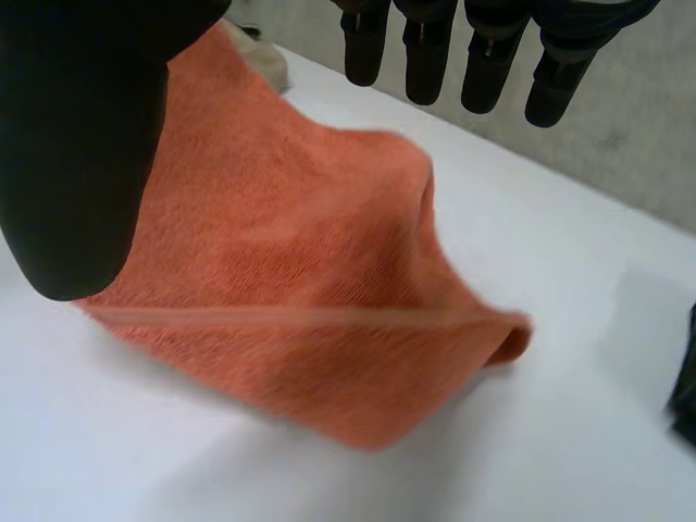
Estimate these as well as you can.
- pixel (542, 176) camera depth: 607 millimeters
- camera depth of pixel (694, 189): 546 millimeters
- pixel (559, 290) depth value: 369 millimeters
- pixel (113, 425) observed depth: 203 millimeters
- distance camera to pixel (73, 356): 228 millimeters
- depth to pixel (91, 464): 189 millimeters
- pixel (310, 37) depth from viewpoint: 850 millimeters
